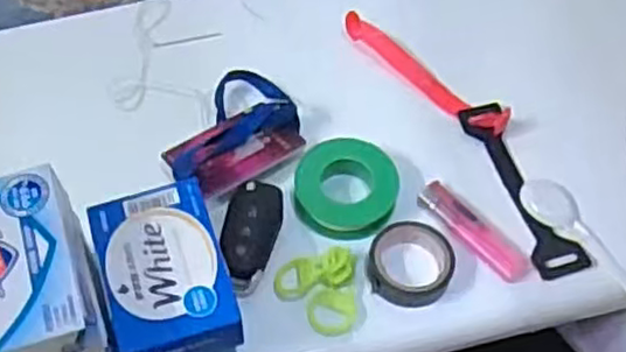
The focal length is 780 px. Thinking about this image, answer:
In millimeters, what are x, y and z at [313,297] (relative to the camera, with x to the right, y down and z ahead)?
(0, 75, 478)

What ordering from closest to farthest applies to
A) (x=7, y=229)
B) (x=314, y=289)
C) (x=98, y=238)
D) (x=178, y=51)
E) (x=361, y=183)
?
1. (x=7, y=229)
2. (x=98, y=238)
3. (x=314, y=289)
4. (x=361, y=183)
5. (x=178, y=51)

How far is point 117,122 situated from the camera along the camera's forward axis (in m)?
0.558

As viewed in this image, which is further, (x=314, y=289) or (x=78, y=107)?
(x=78, y=107)

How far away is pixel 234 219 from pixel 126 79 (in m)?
0.156

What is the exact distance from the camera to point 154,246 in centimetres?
42.3

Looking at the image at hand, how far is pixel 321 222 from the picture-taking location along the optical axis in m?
0.506

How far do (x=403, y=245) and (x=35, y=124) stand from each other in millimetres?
272

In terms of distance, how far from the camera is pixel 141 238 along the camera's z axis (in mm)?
427

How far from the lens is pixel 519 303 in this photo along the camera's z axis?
0.494 metres

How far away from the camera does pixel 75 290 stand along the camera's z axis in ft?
1.192

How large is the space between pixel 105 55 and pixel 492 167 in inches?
11.57

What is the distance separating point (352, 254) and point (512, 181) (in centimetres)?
12.8

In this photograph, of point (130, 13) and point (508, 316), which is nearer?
point (508, 316)

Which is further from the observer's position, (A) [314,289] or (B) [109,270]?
(A) [314,289]

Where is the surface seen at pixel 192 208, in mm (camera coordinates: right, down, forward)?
(-69, 18, 438)

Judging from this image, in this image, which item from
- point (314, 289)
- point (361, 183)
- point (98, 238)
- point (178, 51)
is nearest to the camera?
point (98, 238)

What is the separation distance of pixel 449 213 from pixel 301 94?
14.1 centimetres

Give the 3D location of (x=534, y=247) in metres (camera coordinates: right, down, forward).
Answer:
(0.138, 0.045, 0.509)

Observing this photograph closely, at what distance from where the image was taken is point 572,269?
0.499 meters

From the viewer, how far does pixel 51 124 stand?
547mm

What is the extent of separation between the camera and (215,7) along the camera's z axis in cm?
61.8

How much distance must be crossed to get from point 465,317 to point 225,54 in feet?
0.862
